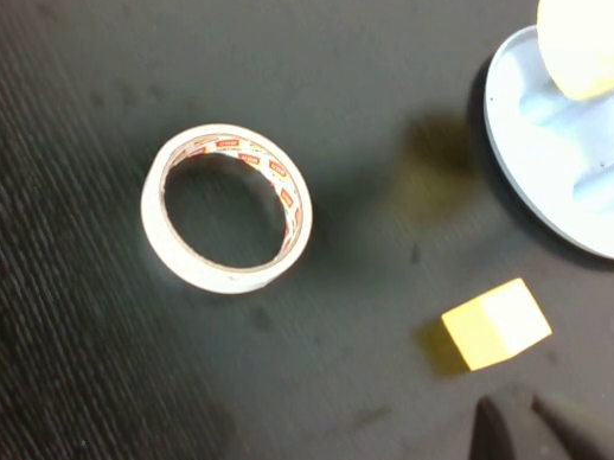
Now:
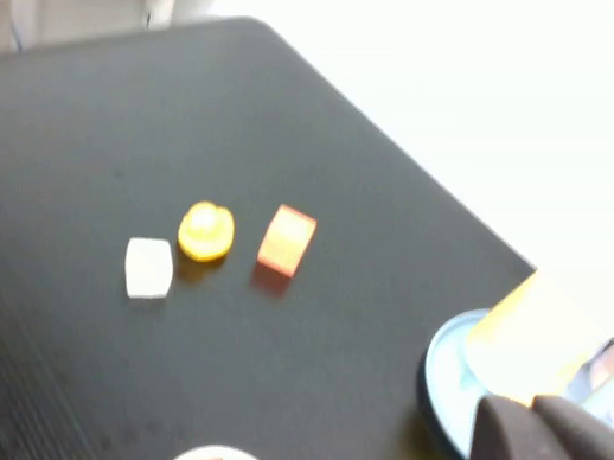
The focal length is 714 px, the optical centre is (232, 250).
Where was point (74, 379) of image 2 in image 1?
[61, 17]
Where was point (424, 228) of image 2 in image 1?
out of view
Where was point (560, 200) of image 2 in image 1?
out of view
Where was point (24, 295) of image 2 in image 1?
out of view
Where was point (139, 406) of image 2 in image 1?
[141, 64]
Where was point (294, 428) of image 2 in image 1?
[323, 122]
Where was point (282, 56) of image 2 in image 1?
out of view
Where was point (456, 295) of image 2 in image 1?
[533, 3]
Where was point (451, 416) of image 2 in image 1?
[503, 137]
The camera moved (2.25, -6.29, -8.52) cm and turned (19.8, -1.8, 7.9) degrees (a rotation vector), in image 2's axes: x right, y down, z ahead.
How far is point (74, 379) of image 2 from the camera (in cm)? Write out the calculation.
In image 1: (61, 17)
Lens distortion: small
Corrected for the turn = (61, 17) rotated by (-19.8, 1.8, -7.9) degrees = (79, 294)
Disparity in y = 294 - 379 = -85 px
Pixels from centre = 294 - 250 = 44 px
Depth = (focal length * move down - pixels from centre * move ahead) / disparity = (714 * (-6.29) - 44 * (-8.52)) / (-85) = (-4491.06 - (-374.88)) / (-85) = -4116.18 / (-85) = 48.4 cm
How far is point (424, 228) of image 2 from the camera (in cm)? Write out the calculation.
In image 1: out of view, so can't triangulate
Estimated depth: about 69.4 cm
